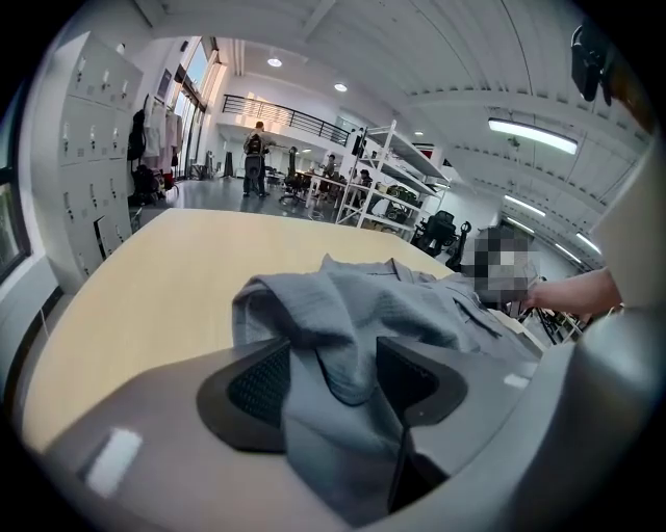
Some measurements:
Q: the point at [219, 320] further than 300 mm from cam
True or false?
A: False.
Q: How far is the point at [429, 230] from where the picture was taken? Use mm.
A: 2431
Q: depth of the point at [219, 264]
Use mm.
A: 237
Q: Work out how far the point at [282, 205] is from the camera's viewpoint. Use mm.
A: 3134
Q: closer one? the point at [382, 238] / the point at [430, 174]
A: point at [382, 238]
